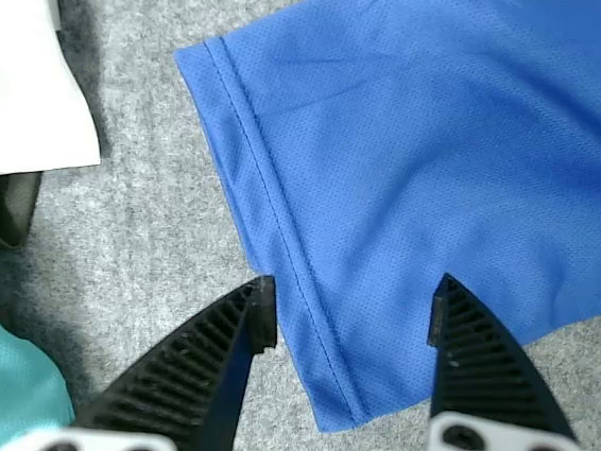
Question: Please report the distance between the lens and the point at (440, 107).
Answer: 18.4 cm

Question: Looking at this photo, what's the depth of the point at (149, 225)?
Answer: 19.6 cm

Question: Between the point at (271, 137) and the point at (425, 181), how far is it?
Answer: 6.3 cm

Question: What's the distance from my viewpoint to the point at (15, 248)?
Answer: 19.5 cm

Question: distance the point at (15, 248) and the point at (423, 304)
Answer: 16.7 cm

Question: Tell me how far into the scene the point at (425, 181) sits, measured from the camera.
Answer: 19.1 cm

Question: Camera-to-point at (423, 304) range?
Answer: 19.9 cm

Question: camera to the point at (271, 137) distance pls
Answer: 18.6 cm

